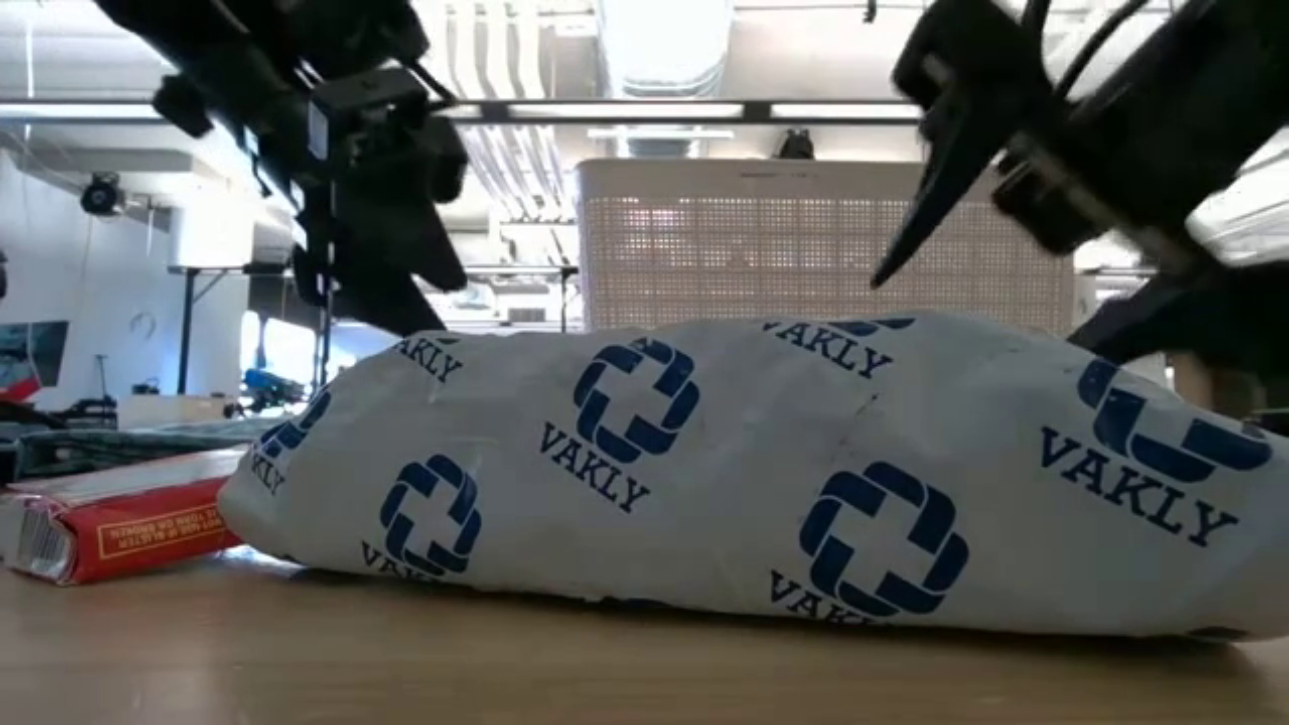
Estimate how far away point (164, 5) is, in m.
0.362
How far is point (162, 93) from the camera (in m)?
0.374
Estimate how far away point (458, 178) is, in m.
0.427
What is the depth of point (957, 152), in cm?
23.9
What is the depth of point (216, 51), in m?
0.365
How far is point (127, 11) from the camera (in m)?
0.361
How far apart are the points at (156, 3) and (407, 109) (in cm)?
16.0
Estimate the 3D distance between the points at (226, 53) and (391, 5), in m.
0.094
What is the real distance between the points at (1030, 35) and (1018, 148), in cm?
9.0
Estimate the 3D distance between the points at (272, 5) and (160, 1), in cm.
5.6
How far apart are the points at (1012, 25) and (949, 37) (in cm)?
2.0
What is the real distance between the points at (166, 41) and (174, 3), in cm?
2.5
